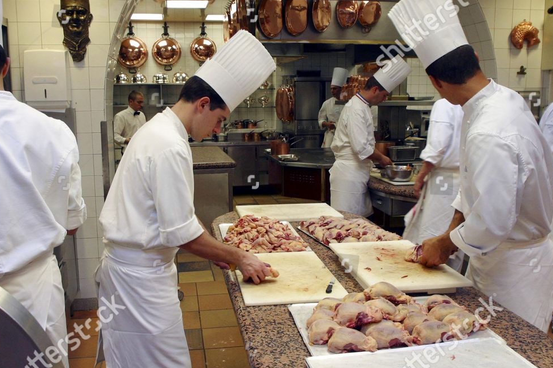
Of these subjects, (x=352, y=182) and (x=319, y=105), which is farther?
(x=319, y=105)

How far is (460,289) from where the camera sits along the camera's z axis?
2.08 metres

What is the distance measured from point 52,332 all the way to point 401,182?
3.51 metres

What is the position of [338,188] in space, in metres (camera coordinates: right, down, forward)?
(0.61, 0.05, 5.24)

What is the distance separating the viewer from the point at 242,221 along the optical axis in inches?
115

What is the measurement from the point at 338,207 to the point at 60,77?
9.28 feet

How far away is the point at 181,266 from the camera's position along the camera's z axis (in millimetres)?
5636

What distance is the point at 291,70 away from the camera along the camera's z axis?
10.7 meters

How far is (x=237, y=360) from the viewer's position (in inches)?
140

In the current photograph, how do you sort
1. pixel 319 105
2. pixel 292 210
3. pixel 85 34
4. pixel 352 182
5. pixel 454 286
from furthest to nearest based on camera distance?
1. pixel 319 105
2. pixel 352 182
3. pixel 85 34
4. pixel 292 210
5. pixel 454 286

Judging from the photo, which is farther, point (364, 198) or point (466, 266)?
point (364, 198)

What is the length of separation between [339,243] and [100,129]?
2460 mm

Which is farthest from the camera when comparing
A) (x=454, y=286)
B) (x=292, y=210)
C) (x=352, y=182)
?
(x=352, y=182)

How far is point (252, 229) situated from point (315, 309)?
1.09 metres

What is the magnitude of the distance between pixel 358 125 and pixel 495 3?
1.74 metres

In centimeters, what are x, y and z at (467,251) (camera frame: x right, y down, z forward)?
(75, 27, 210)

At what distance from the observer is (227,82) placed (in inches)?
87.3

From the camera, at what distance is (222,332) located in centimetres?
398

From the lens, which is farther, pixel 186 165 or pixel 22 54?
pixel 22 54

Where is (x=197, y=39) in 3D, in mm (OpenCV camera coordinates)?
(-1598, -2934, 10469)

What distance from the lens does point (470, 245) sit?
2061mm

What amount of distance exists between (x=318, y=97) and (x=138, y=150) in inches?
334

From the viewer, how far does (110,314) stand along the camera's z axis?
7.17 ft
